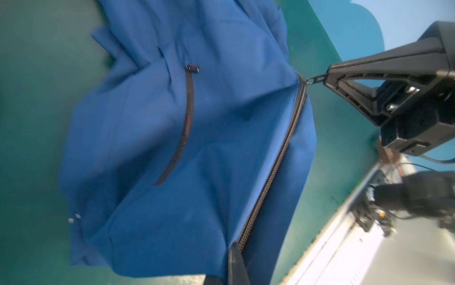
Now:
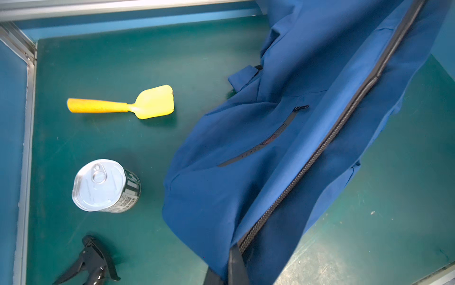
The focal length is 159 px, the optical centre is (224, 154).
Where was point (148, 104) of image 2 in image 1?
out of view
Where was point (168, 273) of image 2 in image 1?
out of view
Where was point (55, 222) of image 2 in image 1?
out of view
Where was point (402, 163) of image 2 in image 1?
hidden
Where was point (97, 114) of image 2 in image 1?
out of view
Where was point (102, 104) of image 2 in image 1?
out of view
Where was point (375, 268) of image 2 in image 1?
[295, 233]
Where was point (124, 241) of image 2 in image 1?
out of view
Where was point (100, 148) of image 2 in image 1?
out of view
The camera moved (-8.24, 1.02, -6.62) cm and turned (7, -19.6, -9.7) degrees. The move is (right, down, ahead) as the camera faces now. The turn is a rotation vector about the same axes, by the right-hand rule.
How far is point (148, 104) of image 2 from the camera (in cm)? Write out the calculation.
Same point in image 1: out of view, so can't triangulate
Depth by eye ~ 34.0 cm
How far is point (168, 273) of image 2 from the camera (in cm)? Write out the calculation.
Same point in image 1: out of view, so can't triangulate
Depth by eye ~ 26.6 cm
